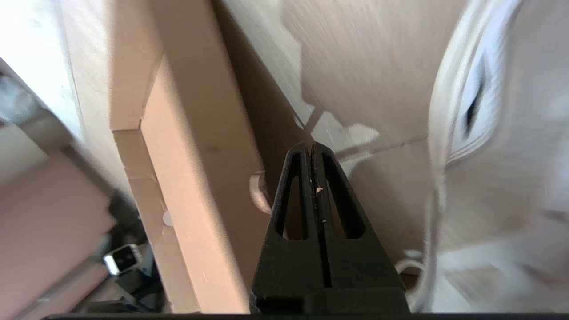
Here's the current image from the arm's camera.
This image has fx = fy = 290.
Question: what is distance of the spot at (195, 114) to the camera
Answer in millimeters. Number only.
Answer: 151

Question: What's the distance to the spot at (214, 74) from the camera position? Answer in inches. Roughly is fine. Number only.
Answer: 6

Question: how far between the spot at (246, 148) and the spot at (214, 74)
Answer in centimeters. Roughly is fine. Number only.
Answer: 4

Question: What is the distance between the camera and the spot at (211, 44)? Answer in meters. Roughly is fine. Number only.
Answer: 0.16

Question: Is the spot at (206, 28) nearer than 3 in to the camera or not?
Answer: No.

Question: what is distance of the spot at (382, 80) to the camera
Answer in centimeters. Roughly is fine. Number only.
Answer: 13

